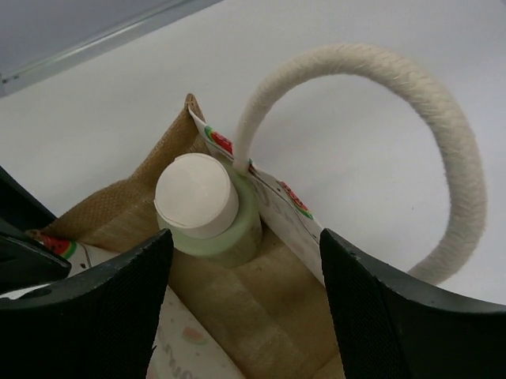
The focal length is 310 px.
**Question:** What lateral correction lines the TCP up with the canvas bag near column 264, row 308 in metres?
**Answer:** Right by 0.015 metres.

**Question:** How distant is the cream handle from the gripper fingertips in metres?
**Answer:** 0.093 metres.

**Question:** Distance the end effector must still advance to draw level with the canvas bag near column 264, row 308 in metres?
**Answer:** 0.027 metres.

